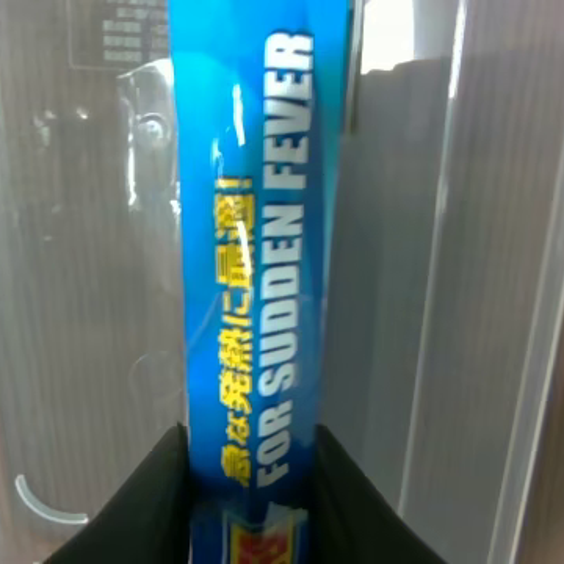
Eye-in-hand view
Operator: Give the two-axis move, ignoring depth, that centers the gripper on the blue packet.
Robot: 0.0 centimetres to the left; 2.0 centimetres up
